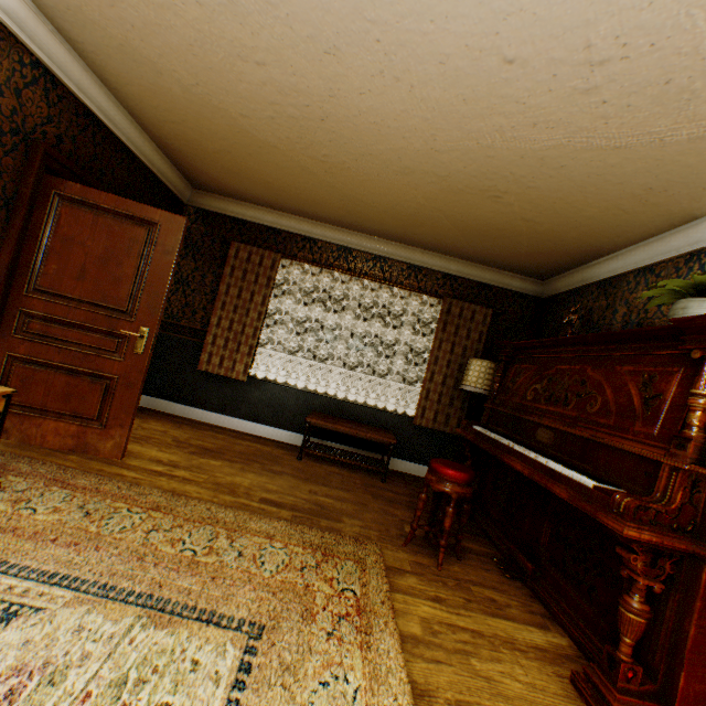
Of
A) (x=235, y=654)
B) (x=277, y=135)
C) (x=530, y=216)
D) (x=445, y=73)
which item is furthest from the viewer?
(x=530, y=216)

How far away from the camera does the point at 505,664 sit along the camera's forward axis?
1.87 m

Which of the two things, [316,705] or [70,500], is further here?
[70,500]

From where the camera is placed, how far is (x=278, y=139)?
331 cm

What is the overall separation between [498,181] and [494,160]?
0.96ft

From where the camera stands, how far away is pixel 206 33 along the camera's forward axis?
2.32 meters

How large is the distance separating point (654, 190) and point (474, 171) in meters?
1.34

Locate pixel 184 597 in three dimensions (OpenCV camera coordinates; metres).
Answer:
(-0.82, 1.20, 1.73)

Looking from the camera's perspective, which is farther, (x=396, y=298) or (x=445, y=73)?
(x=396, y=298)

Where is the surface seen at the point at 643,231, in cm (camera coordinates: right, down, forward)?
(270, -113, 327)

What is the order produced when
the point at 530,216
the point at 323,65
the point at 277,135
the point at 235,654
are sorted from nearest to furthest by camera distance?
the point at 235,654, the point at 323,65, the point at 277,135, the point at 530,216

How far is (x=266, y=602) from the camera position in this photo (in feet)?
6.00

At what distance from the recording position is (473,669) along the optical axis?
1785 mm

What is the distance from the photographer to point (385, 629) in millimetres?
1869

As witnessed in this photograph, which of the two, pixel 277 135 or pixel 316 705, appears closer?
pixel 316 705

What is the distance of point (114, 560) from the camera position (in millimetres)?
1843

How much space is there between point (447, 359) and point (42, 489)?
4.48m

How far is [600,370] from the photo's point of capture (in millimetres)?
2605

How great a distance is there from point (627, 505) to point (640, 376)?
92 cm

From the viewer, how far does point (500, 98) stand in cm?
224

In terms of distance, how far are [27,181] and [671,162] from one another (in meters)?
4.75

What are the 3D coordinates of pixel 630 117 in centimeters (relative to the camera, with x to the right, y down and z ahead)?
(168, -143, 214)

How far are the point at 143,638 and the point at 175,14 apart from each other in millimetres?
3414
